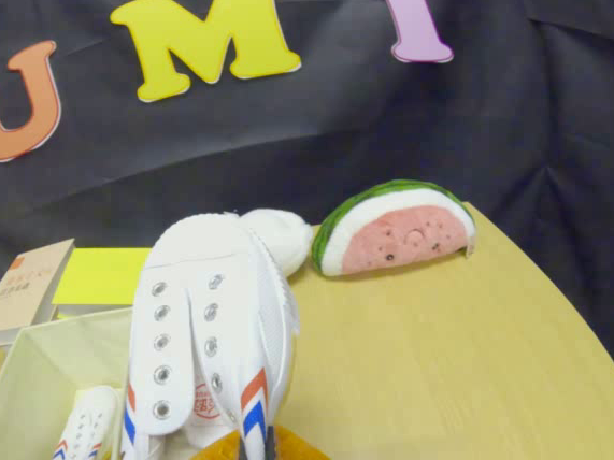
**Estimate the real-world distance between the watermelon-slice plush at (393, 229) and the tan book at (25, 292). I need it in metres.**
0.579 metres

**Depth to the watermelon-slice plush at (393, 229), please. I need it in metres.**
0.485 metres

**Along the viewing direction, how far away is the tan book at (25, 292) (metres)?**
0.406 metres

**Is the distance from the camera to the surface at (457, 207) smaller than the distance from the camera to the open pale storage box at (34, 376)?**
No

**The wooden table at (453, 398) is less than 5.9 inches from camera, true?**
No

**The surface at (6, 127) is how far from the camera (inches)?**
18.1 inches

